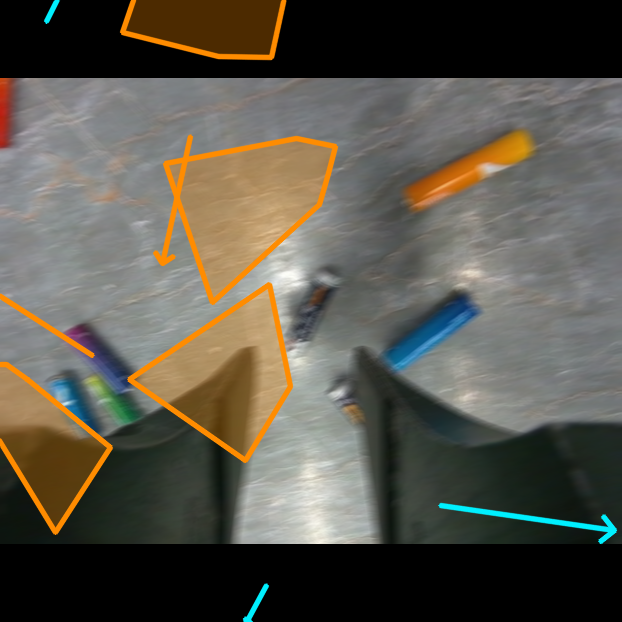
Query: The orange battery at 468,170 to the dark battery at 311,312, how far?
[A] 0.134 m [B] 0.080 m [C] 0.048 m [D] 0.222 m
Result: B
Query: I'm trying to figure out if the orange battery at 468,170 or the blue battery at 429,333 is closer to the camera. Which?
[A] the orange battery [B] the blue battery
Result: A
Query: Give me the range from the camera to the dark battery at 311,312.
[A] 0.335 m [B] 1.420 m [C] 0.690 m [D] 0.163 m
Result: D
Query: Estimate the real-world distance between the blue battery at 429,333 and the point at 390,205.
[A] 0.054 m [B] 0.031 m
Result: A
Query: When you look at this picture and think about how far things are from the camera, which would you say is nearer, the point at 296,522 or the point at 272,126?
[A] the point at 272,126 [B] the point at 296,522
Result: A
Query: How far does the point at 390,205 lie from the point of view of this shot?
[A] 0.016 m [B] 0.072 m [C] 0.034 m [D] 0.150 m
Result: D
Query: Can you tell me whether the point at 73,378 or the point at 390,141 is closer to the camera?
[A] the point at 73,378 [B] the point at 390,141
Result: B
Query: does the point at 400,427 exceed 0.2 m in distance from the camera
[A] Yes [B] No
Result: B
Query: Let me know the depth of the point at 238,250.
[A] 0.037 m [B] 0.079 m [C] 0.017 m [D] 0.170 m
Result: D
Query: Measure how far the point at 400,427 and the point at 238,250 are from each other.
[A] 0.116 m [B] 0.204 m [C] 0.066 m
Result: A
